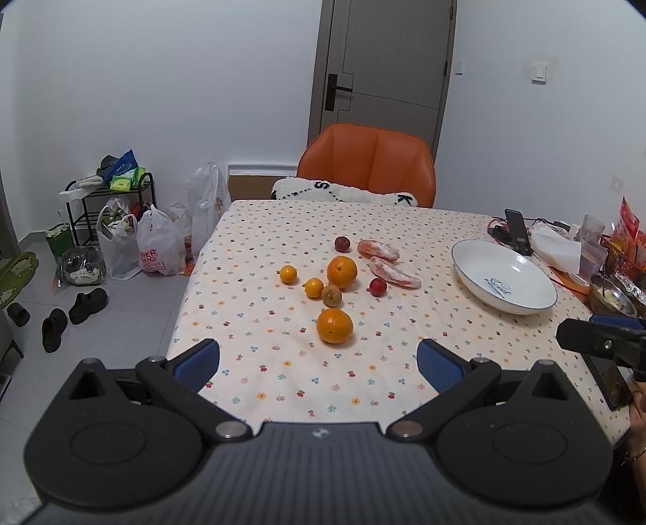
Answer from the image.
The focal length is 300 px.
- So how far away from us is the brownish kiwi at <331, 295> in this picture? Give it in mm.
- 371 mm
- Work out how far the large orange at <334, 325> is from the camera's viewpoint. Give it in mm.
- 315 mm
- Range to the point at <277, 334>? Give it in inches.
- 13.0 in
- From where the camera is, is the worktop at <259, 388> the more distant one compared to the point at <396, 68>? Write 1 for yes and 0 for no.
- 0
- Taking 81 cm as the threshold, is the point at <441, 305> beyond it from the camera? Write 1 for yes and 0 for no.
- 0
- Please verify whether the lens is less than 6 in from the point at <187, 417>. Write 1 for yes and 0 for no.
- 1
